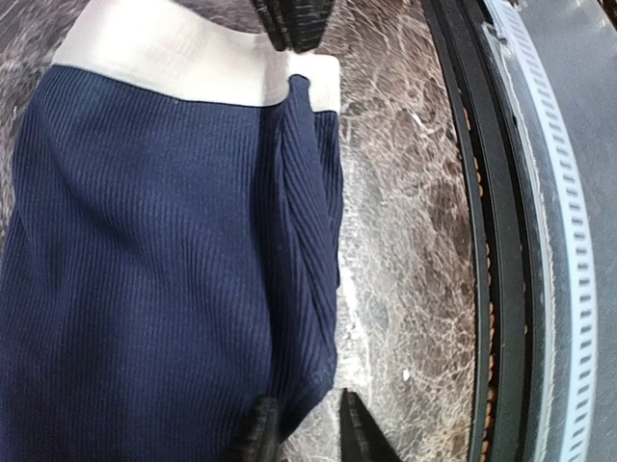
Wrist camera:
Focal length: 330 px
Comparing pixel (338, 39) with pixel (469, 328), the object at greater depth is pixel (338, 39).
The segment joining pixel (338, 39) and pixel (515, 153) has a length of 13.5 centimetres.
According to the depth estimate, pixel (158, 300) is 11.3 centimetres from the camera.
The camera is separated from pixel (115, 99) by 10.9 centimetres.
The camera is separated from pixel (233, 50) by 13.1 centimetres.
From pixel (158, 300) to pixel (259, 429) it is 6.4 centimetres.
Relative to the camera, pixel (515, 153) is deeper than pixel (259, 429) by 11.1 centimetres.
